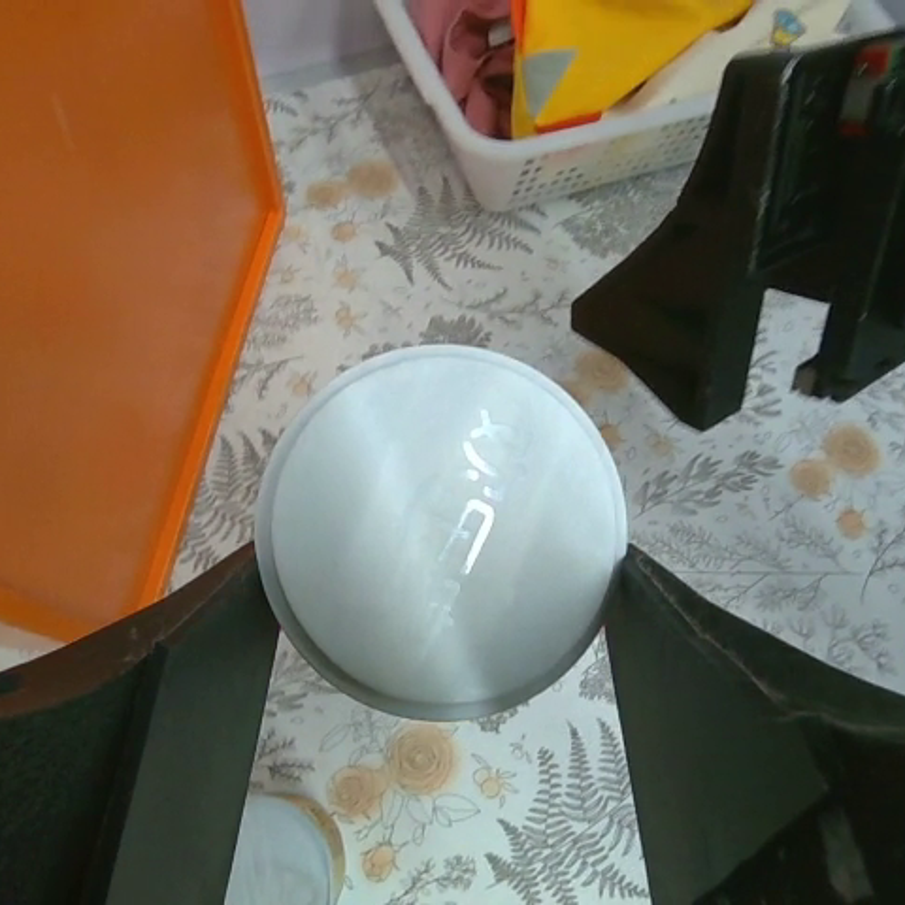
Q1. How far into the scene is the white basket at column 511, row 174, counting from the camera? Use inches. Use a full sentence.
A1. Measured from the camera, the white basket at column 511, row 174 is 19.7 inches away.

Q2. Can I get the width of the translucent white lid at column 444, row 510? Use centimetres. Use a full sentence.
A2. Side to side, the width of the translucent white lid at column 444, row 510 is about 6.4 centimetres.

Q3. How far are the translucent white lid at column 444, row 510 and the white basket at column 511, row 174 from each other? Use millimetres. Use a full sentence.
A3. The estimated distance from the white basket at column 511, row 174 to the translucent white lid at column 444, row 510 is 429 millimetres.

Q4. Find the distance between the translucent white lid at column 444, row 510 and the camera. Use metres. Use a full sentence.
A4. The depth of the translucent white lid at column 444, row 510 is 0.126 metres.

